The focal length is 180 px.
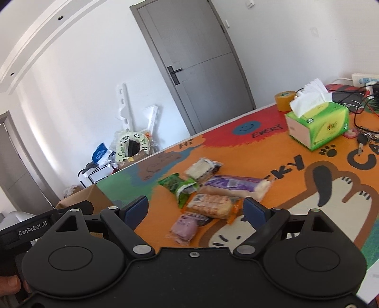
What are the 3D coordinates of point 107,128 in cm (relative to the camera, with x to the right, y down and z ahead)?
(-104.2, -34.1, 194.3)

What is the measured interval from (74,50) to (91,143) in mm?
1236

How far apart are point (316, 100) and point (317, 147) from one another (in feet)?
0.333

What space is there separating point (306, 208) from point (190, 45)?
192.7 centimetres

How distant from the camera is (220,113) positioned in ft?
6.514

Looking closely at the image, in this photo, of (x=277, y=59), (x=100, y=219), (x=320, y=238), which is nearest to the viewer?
(x=320, y=238)

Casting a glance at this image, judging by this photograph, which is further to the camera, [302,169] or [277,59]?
[277,59]

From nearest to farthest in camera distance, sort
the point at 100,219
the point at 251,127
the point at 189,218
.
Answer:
the point at 100,219 → the point at 189,218 → the point at 251,127

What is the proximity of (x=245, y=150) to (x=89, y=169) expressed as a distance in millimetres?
2148

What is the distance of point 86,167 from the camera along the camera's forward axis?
2.006 metres

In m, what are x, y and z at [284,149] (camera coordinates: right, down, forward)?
(0.194, -0.016, 0.349)

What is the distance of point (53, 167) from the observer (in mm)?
2094

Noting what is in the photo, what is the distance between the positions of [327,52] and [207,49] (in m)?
1.415

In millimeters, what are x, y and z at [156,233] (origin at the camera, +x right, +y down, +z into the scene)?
(-68, 139, 295)

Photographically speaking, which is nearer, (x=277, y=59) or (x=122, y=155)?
(x=277, y=59)

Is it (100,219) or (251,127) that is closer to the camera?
(100,219)

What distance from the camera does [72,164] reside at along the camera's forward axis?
2.107 meters

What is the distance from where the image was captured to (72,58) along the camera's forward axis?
152.1cm

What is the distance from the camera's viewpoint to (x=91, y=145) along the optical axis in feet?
6.624

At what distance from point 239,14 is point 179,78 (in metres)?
0.944

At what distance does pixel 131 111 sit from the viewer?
1877 mm

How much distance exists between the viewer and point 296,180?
0.263 m

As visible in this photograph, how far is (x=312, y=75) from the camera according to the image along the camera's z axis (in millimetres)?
736
